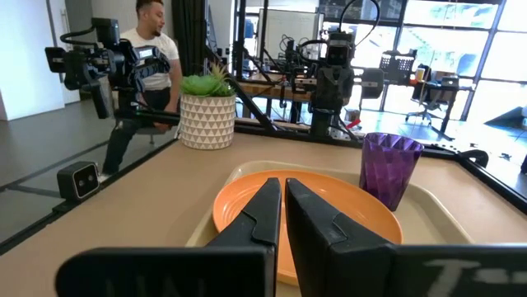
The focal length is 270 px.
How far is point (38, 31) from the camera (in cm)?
340.1
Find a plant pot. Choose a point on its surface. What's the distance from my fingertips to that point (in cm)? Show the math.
Where the fingertips would meet: pixel (288, 193), depth: about 10.9 cm
Plant pot: pixel (207, 111), depth: about 62.1 cm
Ahead = object depth - fingertip depth = 62.1 - 10.9 = 51.2 cm
Right of the fingertips: about -13.8 cm
Down from the fingertips: about -10.2 cm
Straight-line distance = sqrt(ahead^2 + right^2 + down^2) = sqrt(51.2^2 + (-13.8)^2 + (-10.2)^2) = 54.0 cm
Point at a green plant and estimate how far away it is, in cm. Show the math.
Position in the image: (207, 86)
Edge pixels: (183, 80), (226, 80)
Apparent size = 226 - 183 = 43 px
Actual size: about 10.6 cm
Depth = focal length * actual size / apparent size = 270 * 10.6 / 43 = 66.6 cm
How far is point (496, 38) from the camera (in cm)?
374.8
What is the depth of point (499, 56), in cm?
380.2
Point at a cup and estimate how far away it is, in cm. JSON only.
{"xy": [392, 152], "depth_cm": 41.0}
